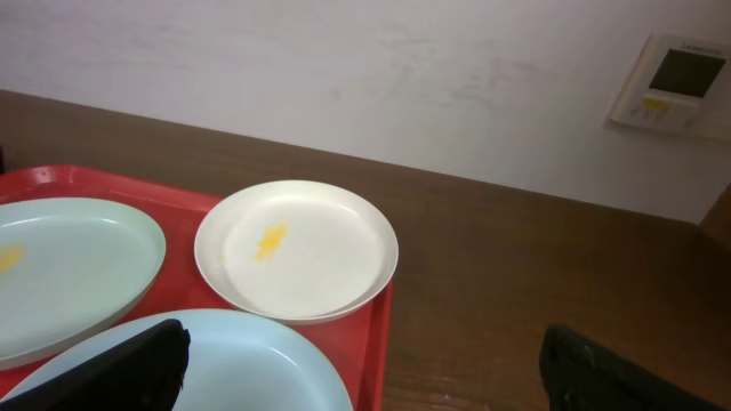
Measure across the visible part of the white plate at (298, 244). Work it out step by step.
Real size ≈ 18.5 cm
Edges: (194, 251), (396, 251)
Size in pixels = 396 - 194 = 202 px
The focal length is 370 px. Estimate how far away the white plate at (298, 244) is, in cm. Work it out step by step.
Distance from the camera = focal length * real size / size in pixels = 370 * 18.5 / 202 = 33.9 cm
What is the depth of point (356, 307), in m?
0.301
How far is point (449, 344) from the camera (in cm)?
31.0
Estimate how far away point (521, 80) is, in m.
0.545
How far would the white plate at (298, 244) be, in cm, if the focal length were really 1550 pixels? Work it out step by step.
Distance from the camera = focal length * real size / size in pixels = 1550 * 18.5 / 202 = 142.0 cm
